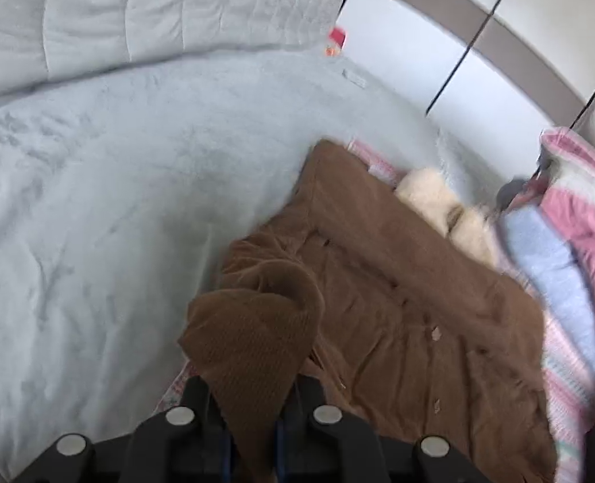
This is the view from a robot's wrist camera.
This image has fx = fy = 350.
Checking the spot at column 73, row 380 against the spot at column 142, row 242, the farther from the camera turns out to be the spot at column 142, row 242.
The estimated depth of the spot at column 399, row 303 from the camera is 16.1 inches.
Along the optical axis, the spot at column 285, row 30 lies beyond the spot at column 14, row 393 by 32.4 inches.
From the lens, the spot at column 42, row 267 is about 9.4 inches away.
